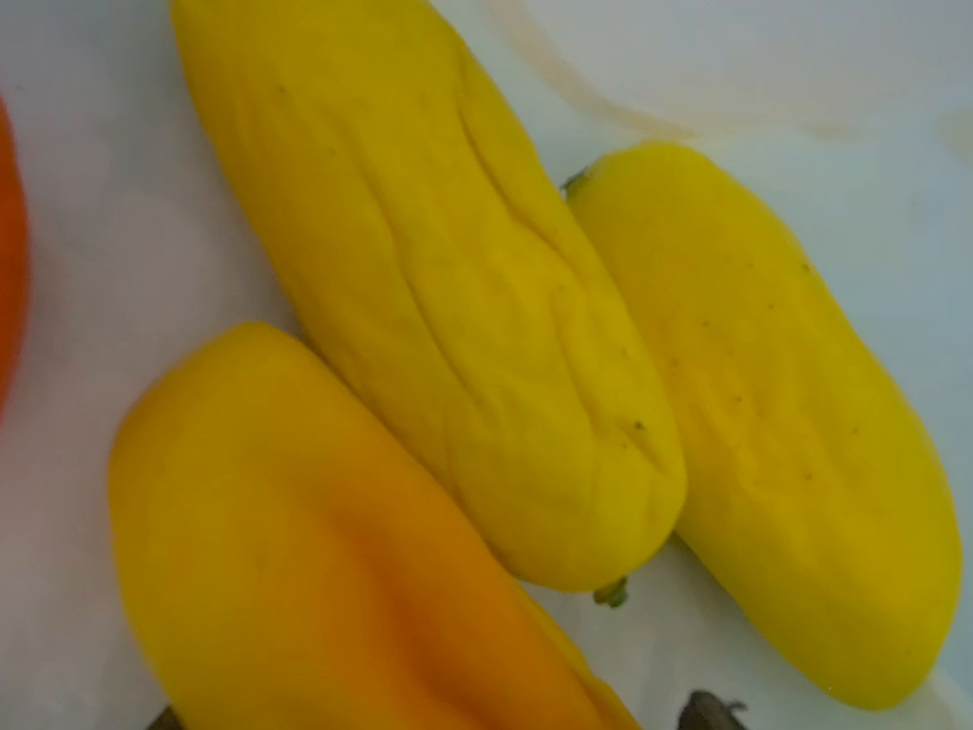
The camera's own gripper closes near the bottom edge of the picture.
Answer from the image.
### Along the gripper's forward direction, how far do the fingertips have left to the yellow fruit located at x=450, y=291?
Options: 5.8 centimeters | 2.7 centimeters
2.7 centimeters

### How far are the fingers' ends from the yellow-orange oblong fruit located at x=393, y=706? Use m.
0.015 meters

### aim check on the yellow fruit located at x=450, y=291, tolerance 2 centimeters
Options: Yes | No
No

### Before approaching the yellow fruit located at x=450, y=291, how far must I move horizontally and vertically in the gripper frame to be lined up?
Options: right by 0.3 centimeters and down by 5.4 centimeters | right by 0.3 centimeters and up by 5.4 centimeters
right by 0.3 centimeters and up by 5.4 centimeters

